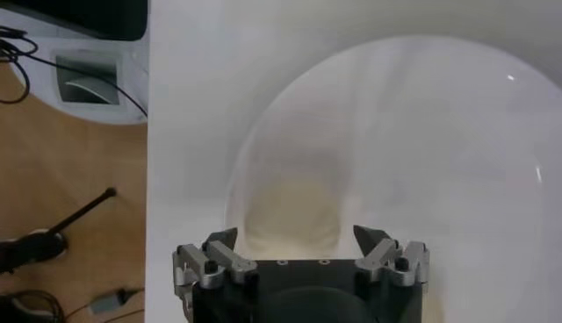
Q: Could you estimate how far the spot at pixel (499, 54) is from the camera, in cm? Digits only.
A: 22.0
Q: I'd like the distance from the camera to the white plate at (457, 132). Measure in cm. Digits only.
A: 24.0
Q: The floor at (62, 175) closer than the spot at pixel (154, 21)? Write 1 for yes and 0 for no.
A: 0
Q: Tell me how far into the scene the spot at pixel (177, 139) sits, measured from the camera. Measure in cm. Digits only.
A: 26.3
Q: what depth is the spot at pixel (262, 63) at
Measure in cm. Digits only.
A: 25.2
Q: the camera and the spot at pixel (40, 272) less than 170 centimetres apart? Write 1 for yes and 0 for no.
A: 1
